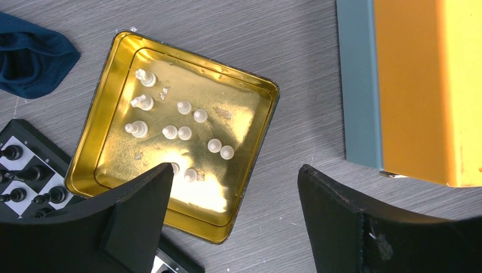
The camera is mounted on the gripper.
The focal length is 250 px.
the small square chessboard at (41,154) lateral side relative to the gripper: left
fingertip advance needed to reach the small square chessboard at (41,154) (millimeters): 80
gripper lateral delta to the gold tray at (236,95) (millimeters): right by 2
forward gap from the fingertips along the gripper's axis to the gold tray at (236,95) (millimeters): 140
